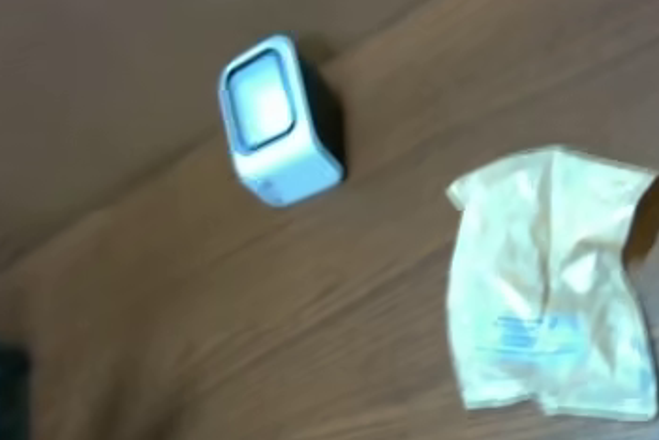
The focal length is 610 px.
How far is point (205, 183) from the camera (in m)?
0.692
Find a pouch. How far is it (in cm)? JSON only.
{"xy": [552, 284], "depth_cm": 39.6}
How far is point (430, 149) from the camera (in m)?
0.528
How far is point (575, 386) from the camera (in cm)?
38.1
